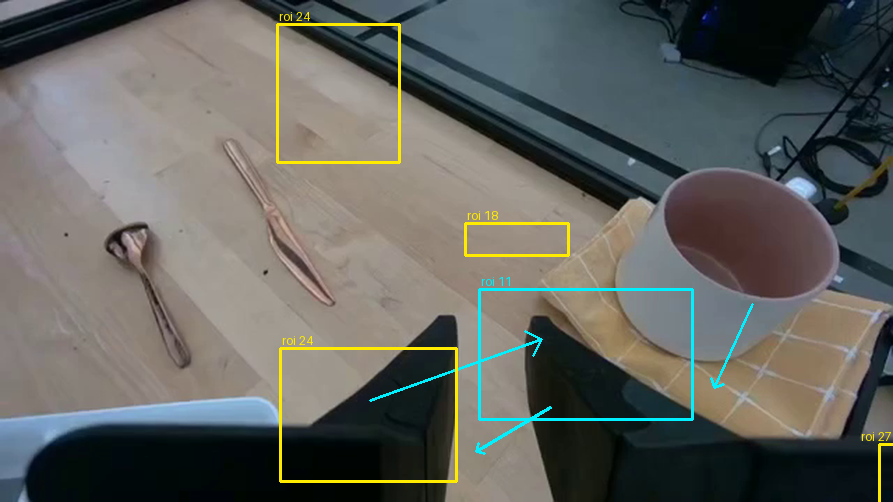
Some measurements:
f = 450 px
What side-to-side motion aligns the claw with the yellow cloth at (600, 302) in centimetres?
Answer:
Right: 9 cm.
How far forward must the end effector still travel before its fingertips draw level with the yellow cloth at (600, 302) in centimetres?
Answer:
18 cm.
